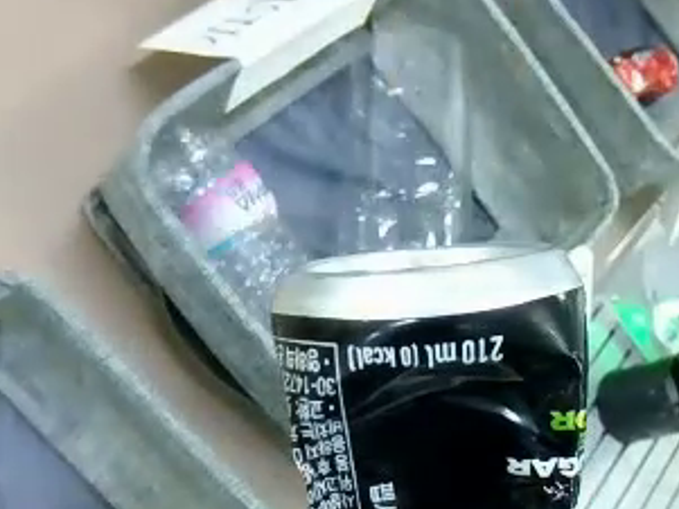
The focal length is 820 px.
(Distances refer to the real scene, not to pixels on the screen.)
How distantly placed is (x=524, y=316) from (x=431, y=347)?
0.044 ft

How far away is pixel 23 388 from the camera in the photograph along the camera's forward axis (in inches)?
16.28

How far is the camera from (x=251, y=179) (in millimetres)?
503

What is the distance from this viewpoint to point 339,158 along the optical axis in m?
0.558

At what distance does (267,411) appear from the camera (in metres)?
0.446

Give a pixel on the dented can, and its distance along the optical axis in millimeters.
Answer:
(447, 496), 113 millimeters

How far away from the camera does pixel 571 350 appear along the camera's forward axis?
0.110 metres

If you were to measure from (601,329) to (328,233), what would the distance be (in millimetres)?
409

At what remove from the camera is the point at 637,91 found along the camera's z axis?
0.669 meters

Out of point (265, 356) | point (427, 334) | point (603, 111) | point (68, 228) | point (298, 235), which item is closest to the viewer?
point (427, 334)

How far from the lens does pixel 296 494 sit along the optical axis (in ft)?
1.573

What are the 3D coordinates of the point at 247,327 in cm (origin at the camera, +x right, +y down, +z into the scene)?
(-4.5, 3.5, 39.5)

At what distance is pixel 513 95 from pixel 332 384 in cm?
48.7

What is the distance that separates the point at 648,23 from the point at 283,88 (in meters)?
0.446

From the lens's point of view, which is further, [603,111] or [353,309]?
[603,111]

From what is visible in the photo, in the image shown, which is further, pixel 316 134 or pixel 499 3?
pixel 499 3

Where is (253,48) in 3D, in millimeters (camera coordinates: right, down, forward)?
(-47, -113, 436)

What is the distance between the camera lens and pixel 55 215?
46.3cm

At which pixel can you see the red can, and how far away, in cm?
[644,70], 67.9 cm
